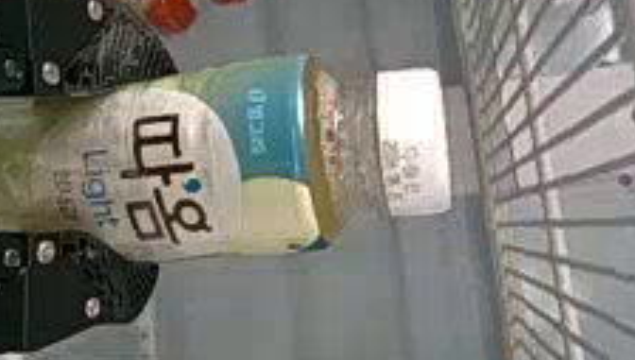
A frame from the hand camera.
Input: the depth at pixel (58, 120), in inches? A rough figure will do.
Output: 6 inches
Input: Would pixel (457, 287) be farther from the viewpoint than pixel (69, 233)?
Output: yes
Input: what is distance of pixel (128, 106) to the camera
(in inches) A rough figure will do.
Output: 6 inches
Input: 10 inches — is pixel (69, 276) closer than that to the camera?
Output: yes
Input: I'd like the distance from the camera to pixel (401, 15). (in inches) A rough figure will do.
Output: 20 inches
